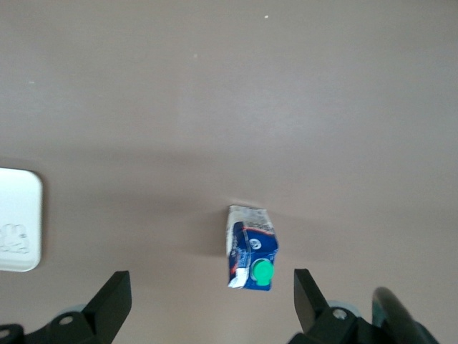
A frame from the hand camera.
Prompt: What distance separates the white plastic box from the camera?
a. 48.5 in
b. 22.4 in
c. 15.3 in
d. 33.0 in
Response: b

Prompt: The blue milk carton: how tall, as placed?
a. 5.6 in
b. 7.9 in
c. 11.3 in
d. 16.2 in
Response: b

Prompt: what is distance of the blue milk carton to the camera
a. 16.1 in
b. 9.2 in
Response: a

